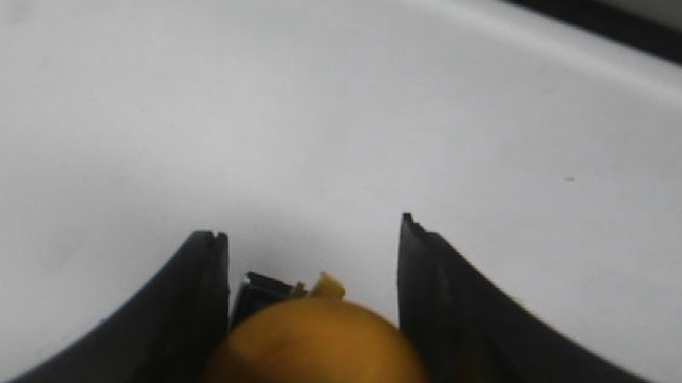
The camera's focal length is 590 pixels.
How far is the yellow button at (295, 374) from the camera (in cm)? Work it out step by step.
True size ≈ 3.7 cm
Edge pixels: (204, 374), (427, 374)
Size in the image = 427 - 204 = 223 px
Depth = focal length × true size / size in the image = 590 × 3.7 / 223 = 9.8 cm
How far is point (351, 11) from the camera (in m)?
0.24
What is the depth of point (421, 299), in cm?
11.2
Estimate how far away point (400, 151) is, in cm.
22.9
